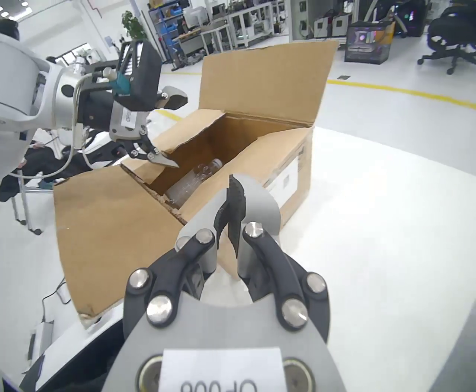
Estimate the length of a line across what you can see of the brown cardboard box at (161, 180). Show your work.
Actual size ≈ 39.3 cm
Opposite edges: (57, 231), (319, 104)
Apparent size = √((319 - 57)² + (231 - 104)²) = 291 px
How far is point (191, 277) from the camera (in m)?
0.08
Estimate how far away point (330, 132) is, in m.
0.49
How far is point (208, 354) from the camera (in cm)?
5.1
